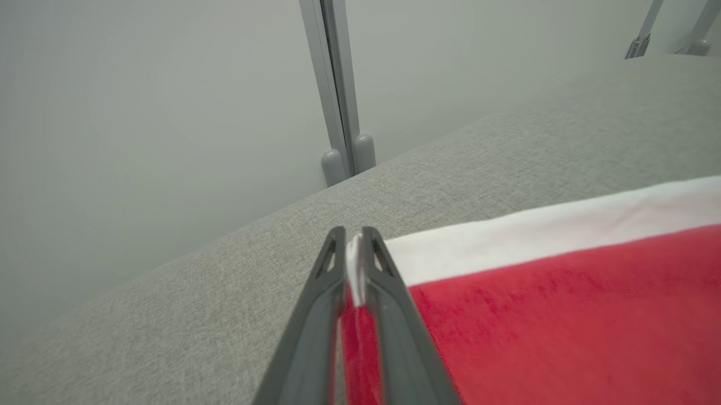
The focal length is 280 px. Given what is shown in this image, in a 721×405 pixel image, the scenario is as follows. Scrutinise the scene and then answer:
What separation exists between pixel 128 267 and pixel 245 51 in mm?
356

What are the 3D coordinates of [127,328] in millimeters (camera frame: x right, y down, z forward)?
(-121, 58, 137)

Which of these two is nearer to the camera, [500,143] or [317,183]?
[500,143]

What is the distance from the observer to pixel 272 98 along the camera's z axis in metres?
0.394

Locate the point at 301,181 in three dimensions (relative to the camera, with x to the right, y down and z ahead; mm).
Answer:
(-108, -62, 494)

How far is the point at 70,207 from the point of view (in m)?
0.325

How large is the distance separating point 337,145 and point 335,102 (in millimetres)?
77

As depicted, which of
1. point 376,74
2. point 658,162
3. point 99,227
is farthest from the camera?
point 376,74

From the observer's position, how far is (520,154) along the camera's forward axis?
227 millimetres

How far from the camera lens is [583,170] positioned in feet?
0.653

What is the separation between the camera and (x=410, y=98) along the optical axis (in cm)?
53.3

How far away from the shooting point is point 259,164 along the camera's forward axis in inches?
17.11

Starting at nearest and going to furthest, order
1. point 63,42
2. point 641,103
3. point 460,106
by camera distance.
point 63,42, point 641,103, point 460,106

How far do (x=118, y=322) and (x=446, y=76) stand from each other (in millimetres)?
608

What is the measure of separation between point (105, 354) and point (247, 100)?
339mm

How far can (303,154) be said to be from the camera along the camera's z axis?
47.1 centimetres

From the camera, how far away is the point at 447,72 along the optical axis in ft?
1.780

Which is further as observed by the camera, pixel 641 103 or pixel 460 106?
pixel 460 106

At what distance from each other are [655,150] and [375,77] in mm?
385

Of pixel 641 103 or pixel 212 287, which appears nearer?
pixel 212 287

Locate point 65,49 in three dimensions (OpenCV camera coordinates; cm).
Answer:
(-29.7, -16.8, 25.3)

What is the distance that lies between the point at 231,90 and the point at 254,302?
1.073 feet

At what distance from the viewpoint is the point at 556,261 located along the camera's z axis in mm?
143
